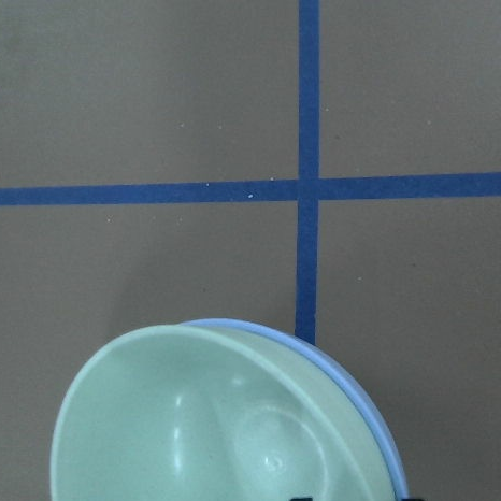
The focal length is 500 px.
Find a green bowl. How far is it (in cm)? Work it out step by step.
Location: (184, 419)
Edges: (57, 420), (363, 420)
Span in pixels = 363 - 57 = 306 px
Physical span ≈ 11.4 cm
Distance from the camera = focal length · physical span / span in pixels = 500 · 11.4 / 306 = 18.6 cm
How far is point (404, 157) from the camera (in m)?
0.220
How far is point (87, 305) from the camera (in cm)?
26.2
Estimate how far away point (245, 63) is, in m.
0.241
